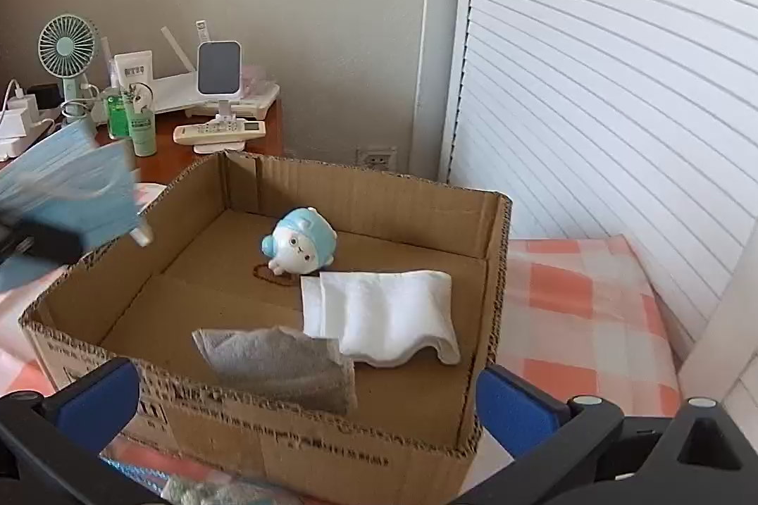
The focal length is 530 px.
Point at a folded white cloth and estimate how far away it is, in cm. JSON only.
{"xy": [384, 318], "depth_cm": 34.1}
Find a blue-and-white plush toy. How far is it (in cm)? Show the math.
Position in the image: (299, 243)
Edge pixels: (266, 259), (332, 227)
Apparent size = √((332 - 266)² + (259 - 227)²) = 73 px
True size ≈ 5.4 cm
Distance from the camera = focal length × true size / apparent size = 530 × 5.4 / 73 = 39.2 cm
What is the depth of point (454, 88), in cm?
93.1
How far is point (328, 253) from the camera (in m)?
0.385
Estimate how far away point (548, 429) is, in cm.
9.9
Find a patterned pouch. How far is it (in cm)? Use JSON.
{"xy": [215, 494], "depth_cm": 23.8}
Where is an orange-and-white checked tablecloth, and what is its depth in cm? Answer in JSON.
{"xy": [574, 297], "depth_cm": 38.5}
